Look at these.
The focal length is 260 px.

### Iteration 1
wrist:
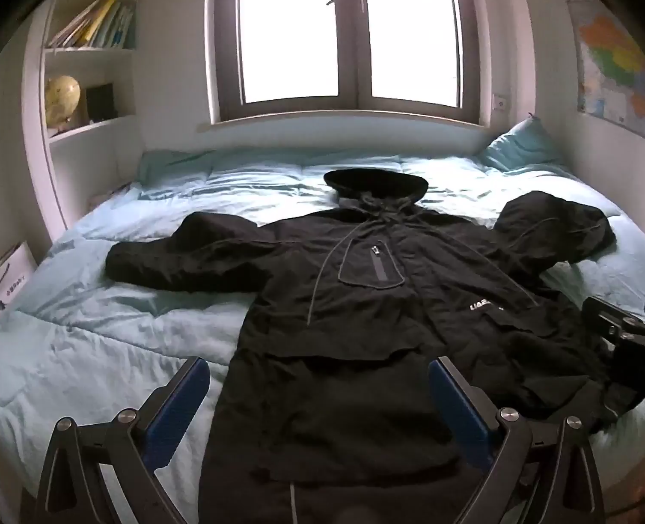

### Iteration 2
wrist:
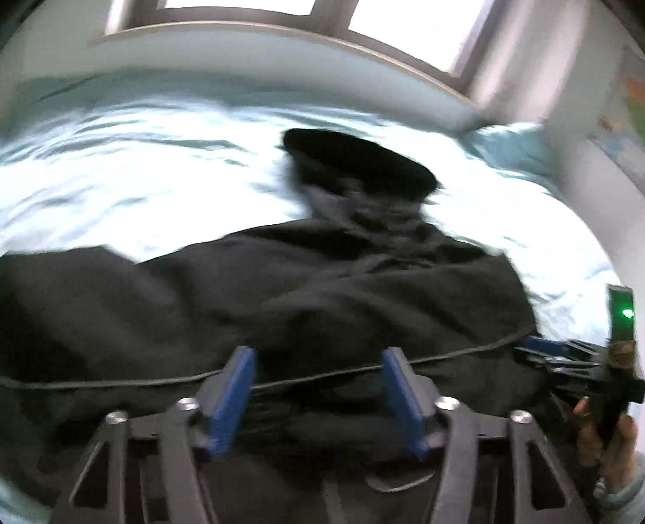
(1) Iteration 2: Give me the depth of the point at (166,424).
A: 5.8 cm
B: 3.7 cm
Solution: A: 5.8 cm
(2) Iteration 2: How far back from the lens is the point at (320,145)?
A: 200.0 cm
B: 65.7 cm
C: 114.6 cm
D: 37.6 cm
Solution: D: 37.6 cm
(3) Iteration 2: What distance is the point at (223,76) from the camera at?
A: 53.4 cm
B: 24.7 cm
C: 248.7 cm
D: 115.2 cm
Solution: A: 53.4 cm
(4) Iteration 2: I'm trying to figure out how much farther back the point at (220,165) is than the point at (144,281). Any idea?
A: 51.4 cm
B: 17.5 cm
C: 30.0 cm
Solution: B: 17.5 cm
